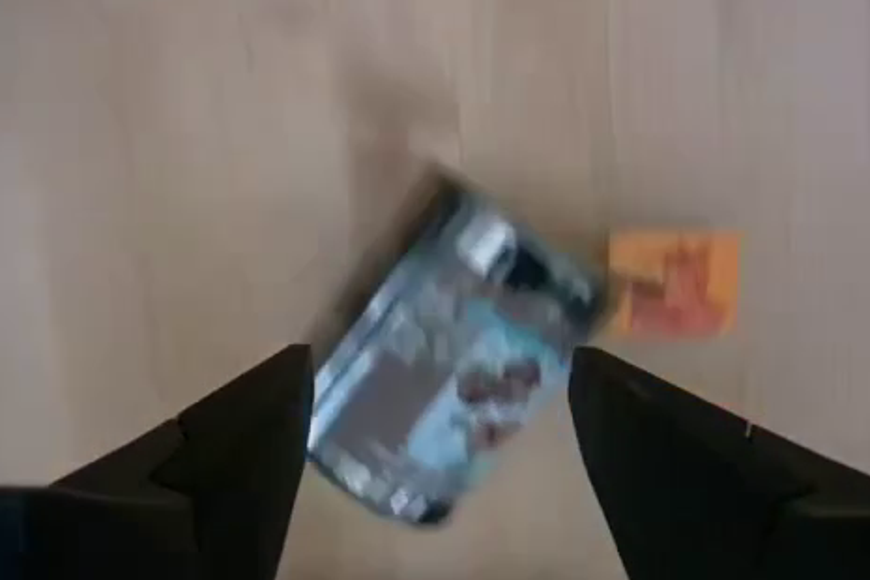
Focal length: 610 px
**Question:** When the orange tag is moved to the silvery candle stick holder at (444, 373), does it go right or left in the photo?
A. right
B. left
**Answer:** B

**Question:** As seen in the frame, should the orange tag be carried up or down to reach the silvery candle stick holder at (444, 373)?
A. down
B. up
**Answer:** A

